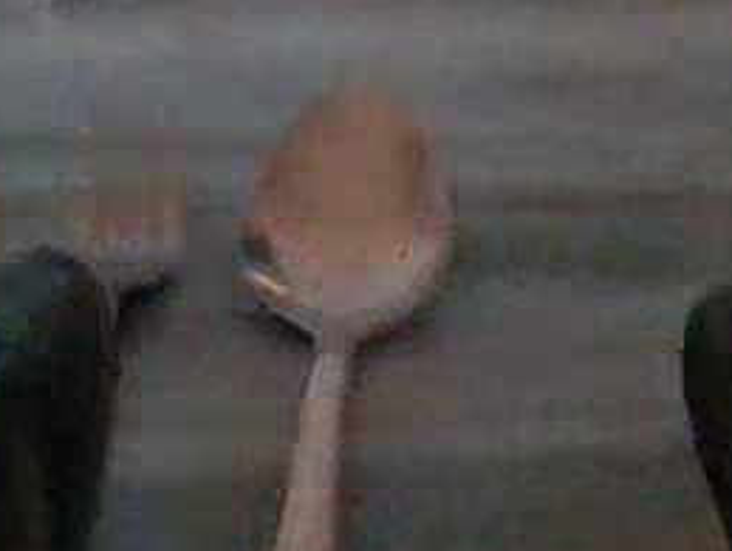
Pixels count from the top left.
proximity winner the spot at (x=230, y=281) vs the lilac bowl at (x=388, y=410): Can't see any lilac bowl
camera range to the spoon at (x=315, y=402) (m): 0.184
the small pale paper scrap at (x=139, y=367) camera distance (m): Small pale paper scrap not found
fork pixel: (x=125, y=235)
